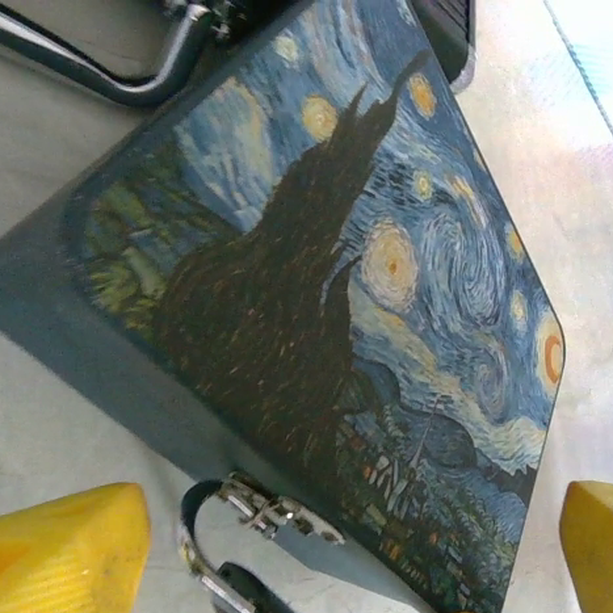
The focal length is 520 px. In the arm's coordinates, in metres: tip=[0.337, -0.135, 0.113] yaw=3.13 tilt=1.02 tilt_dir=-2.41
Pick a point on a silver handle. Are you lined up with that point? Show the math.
Silver handle: pixel (137, 92)
Where the gripper would land if lowered straight down: (260, 495)
Offset right in the image ~ -0.007 m
Offset up in the image ~ 0.112 m
Image right, in the arm's axes = (cos(yaw), sin(yaw)) = (cos(3.13), sin(3.13)) = (-1.000, 0.012)
Image up, in the arm's axes = (-sin(yaw), cos(yaw)) = (-0.012, -1.000)
Move = offset right * image right + offset up * image up = -0.007 * (-1.000, 0.012) + 0.112 * (-0.012, -1.000) = (0.006, -0.112) m
New position = tip + move = (0.337, -0.135) + (0.006, -0.112) = (0.343, -0.247) m
Length of the move = sqrt(0.006**2 + (-0.112)**2) = 0.112 m
Lined up (within 0.02 m)? 0.112 >= 0.02, so no
